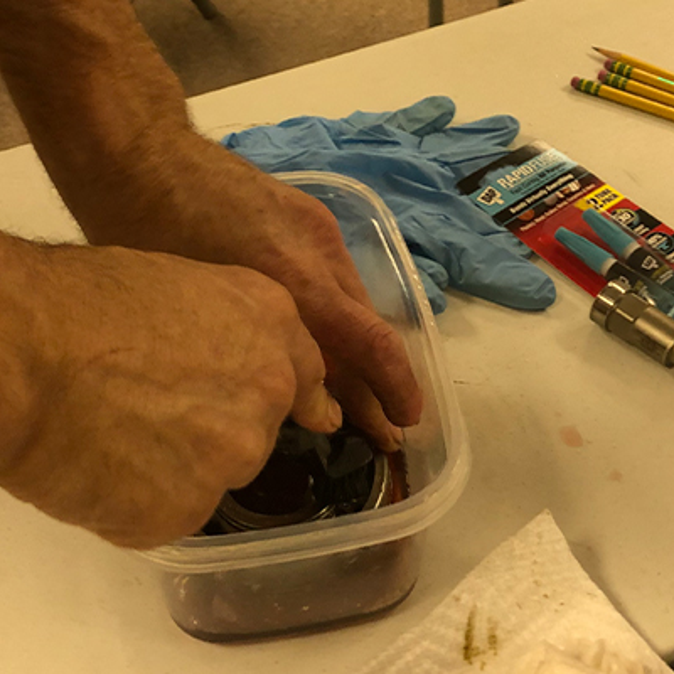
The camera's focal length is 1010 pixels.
Question: Find the distance between the clear plastic container at [356, 540] and the camera. Use meters. A rough figure will do. Tell me briefly.
Answer: Somewhere near 0.36 m.

Question: Find the distance between the blue nitrile glove at [418, 191] and the camera. Use meters. A rough figure will do. Tell me briefly.
Answer: Somewhere near 0.52 m.

Question: Find the distance between the chrome metal fitting at [649, 331] and the camera. Use meters. A rough figure will do. Tell me briefly.
Answer: Somewhere near 0.44 m.

Question: Find the distance between point [122, 406] and the camera. Use meters. A rough figure will do. Tell me briefly.
Answer: Somewhere near 0.31 m.

Question: Find the distance between point [607, 570] and the camera. Use meters. A rough figure will do. Tell me briefly.
Answer: Somewhere near 0.39 m.

Question: Find the distance between point [610, 445] and the camera. Use meters. A rough figure will do. Tell me briefly.
Answer: Somewhere near 0.43 m.

Question: What's the camera's distance to point [590, 91]? Use meters. A rough figure will do. Tell me briefly.
Answer: Maybe 0.56 m.

Question: Find the distance between the blue nitrile glove at [418, 191] and the clear plastic container at [356, 540]. Use meters. A rough figure will do. Tell me briefly.
Answer: ~0.23 m

